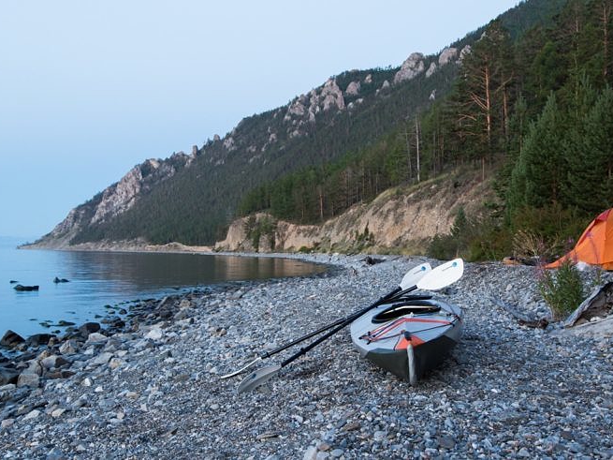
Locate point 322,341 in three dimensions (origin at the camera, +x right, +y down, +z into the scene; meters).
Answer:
(0.32, 2.20, 9.00)

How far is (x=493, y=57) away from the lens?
34964 mm

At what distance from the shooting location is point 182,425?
22.8 feet

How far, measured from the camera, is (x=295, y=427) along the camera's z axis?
233 inches

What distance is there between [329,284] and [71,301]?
54.1ft

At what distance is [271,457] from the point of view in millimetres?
5189

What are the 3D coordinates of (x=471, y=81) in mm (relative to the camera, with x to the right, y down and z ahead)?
(13465, -12146, 36595)

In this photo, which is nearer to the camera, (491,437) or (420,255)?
(491,437)

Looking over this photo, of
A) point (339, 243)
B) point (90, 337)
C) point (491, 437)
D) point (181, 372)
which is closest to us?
point (491, 437)

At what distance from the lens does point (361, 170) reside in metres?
75.9

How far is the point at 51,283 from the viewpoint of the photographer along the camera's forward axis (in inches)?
1619

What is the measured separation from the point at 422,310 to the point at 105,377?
7.87 meters

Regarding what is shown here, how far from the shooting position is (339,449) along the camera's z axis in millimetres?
4890

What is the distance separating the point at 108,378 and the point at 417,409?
8080 mm

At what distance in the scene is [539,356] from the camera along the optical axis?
24.5 ft

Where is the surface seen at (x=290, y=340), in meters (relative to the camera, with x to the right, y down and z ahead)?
(-0.38, 2.73, 11.33)

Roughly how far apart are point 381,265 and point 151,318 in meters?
17.9

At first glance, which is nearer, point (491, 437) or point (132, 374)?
point (491, 437)

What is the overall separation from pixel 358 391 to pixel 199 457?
7.63 feet

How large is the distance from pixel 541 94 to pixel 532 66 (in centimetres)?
628

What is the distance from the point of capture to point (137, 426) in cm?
733

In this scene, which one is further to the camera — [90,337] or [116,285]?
[116,285]

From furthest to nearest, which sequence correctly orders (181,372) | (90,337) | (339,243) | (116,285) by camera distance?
(339,243) > (116,285) > (90,337) > (181,372)
